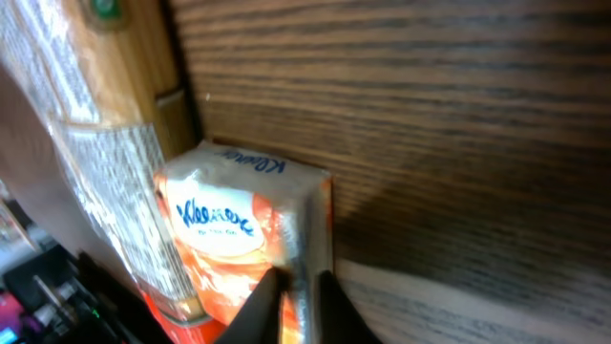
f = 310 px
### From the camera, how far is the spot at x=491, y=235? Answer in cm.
Its depth is about 6.8 cm.

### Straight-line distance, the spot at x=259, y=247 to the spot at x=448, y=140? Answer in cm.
roughly 5.5 cm

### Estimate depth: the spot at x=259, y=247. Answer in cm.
Estimated at 8.5 cm.

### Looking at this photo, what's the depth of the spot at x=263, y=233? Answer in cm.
Somewhere near 8.2 cm.

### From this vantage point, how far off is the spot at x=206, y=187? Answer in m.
Around 0.088 m.

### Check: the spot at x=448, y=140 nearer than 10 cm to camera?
Yep.

